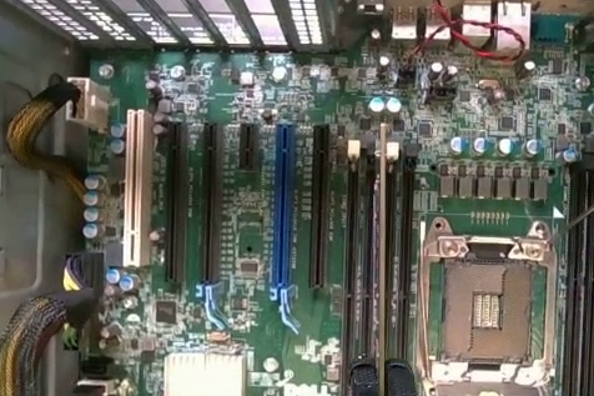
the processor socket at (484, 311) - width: 7.6cm
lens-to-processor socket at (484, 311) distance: 27.6cm
